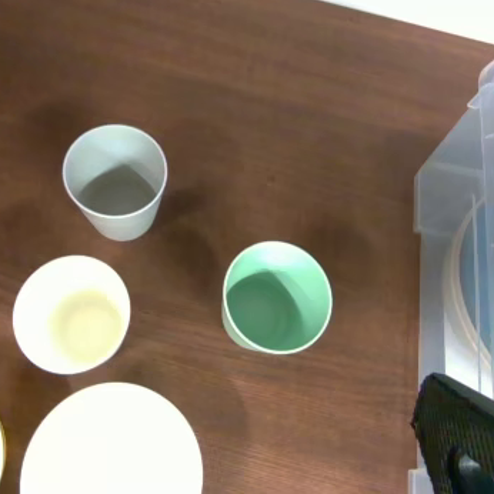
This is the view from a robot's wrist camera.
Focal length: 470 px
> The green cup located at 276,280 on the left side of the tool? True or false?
False
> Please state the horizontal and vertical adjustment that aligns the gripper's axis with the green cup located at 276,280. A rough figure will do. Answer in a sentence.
Aligning the claw with the green cup located at 276,280 in the tool frame takes 6 centimetres to the right and 13 centimetres down.
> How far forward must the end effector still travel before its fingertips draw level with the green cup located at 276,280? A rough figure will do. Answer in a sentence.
Ignoring sideways offset, the green cup located at 276,280 is ahead of the fingertips along the tool axis by 26 centimetres.
